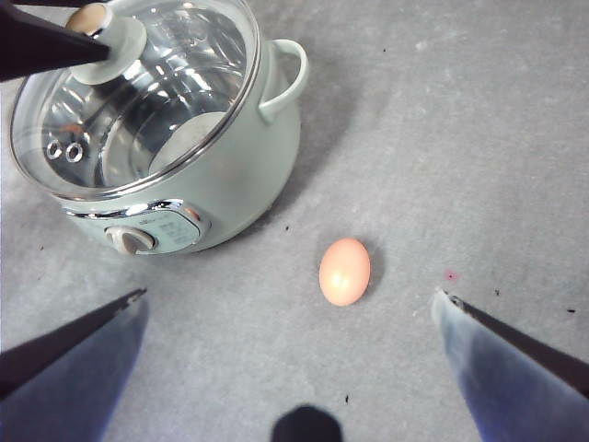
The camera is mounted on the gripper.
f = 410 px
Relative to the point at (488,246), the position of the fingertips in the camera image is lower.
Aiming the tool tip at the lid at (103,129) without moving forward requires 8 inches to the left and 0 inches up.
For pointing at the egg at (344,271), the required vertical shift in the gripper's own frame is down.
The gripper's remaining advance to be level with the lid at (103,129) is 13 inches.
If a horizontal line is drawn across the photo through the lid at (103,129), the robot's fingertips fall below it.
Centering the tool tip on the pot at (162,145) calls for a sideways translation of 6 inches to the left.
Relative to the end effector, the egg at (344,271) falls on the right.
